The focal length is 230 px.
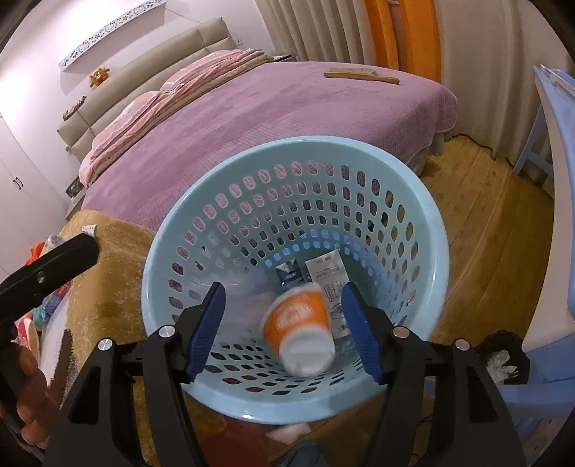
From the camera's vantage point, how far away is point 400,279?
192mm

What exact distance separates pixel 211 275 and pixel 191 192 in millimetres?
104

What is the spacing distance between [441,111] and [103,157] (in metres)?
1.96

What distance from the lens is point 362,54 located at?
123.6 cm

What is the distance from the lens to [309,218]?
32.3 centimetres

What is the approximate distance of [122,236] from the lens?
0.27 m

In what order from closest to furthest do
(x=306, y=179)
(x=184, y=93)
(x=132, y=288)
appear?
(x=132, y=288)
(x=306, y=179)
(x=184, y=93)

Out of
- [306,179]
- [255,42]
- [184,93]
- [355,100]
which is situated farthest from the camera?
[255,42]

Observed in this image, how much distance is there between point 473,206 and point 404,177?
1.05 m

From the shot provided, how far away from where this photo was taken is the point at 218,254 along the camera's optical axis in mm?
281

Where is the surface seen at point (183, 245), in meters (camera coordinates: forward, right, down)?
(0.232, -0.116, 0.014)

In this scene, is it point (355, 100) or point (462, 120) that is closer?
point (355, 100)

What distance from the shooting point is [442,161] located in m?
1.03

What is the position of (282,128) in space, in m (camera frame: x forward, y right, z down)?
(0.610, -0.015, -0.305)

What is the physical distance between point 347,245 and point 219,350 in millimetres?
223

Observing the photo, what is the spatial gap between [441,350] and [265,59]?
1.97m

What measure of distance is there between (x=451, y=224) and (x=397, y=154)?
0.49m

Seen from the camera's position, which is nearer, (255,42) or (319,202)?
(319,202)

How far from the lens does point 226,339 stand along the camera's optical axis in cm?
23.0

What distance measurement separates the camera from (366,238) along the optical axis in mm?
281

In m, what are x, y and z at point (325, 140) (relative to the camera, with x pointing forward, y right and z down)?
(0.226, 0.041, -0.100)

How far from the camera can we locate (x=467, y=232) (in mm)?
770

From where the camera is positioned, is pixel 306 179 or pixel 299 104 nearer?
pixel 306 179
